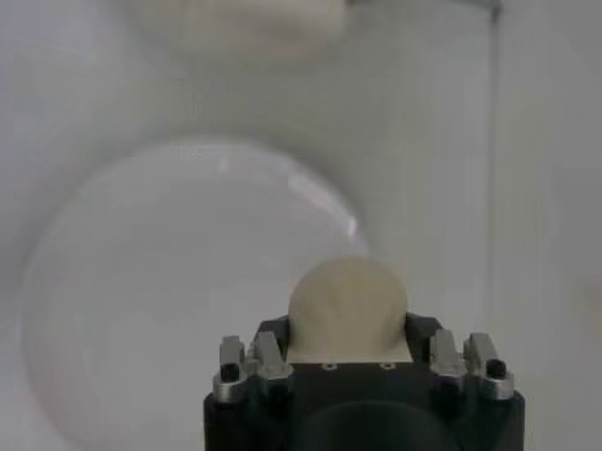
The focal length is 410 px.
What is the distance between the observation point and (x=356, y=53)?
44.5 cm

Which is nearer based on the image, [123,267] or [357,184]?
[123,267]

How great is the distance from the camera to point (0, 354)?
342 mm

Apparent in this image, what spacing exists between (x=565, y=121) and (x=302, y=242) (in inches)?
12.16

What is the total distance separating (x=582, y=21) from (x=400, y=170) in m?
0.24

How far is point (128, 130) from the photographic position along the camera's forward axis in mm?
377

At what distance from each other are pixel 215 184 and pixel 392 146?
20.2 cm

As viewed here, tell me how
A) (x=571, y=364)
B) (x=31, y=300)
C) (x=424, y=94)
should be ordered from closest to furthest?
(x=31, y=300)
(x=571, y=364)
(x=424, y=94)

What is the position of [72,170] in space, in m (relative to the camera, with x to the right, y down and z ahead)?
(-0.196, -0.047, 0.363)

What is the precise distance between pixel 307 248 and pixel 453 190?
19.8 centimetres

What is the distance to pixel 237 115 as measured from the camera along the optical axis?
0.41m

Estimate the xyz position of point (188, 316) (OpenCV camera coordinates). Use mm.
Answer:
(-104, 85, 383)

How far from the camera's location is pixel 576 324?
1.268 feet

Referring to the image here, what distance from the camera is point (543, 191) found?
1.417ft

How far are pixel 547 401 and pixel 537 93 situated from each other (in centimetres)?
34.5

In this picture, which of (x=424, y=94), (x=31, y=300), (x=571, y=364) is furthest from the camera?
(x=424, y=94)

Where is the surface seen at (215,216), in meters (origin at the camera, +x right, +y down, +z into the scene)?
(-0.081, -0.009, 0.392)

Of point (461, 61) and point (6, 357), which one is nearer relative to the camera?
point (6, 357)

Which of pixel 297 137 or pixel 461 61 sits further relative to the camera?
pixel 461 61

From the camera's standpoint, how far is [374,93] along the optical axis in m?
0.45

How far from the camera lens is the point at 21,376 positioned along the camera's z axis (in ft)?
1.14

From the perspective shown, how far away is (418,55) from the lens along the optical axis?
0.47m

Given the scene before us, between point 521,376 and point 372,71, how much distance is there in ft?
1.28
